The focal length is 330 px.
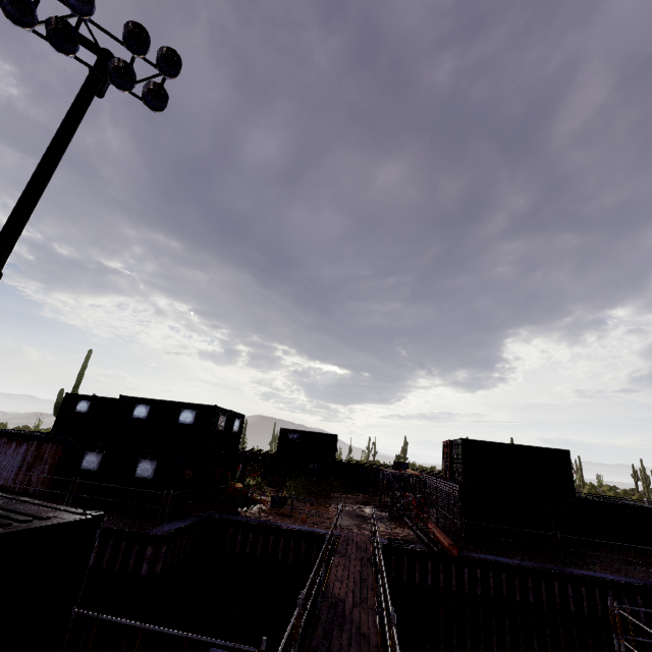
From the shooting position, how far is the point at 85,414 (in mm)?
21734

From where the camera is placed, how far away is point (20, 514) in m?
3.55

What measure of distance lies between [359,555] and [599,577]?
10.3m

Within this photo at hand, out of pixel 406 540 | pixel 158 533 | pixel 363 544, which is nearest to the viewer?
pixel 158 533

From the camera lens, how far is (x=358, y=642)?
6652 mm

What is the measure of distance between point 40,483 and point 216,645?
10.9m

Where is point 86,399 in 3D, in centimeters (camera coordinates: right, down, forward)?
(-1623, 499, 2205)

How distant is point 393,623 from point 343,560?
305 inches

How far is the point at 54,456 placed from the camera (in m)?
15.8

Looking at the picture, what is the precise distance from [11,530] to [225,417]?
57.6 feet

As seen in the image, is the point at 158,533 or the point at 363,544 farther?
the point at 363,544

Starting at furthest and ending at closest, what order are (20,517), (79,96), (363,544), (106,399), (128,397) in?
(106,399) → (128,397) → (363,544) → (79,96) → (20,517)

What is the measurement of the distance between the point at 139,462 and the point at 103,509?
224cm

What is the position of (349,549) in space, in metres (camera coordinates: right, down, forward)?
(0.94, 8.82, 12.86)

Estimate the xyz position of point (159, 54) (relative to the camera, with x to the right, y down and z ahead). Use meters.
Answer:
(-3.67, -5.98, 7.18)

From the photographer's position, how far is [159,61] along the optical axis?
7262 millimetres

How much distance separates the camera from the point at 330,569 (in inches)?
421

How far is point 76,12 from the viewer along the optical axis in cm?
642

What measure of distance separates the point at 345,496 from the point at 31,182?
2918cm

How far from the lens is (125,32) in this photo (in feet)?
22.4

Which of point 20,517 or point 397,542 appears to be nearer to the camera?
point 20,517

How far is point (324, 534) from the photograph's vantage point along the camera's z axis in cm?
1499

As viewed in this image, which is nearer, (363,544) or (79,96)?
(79,96)
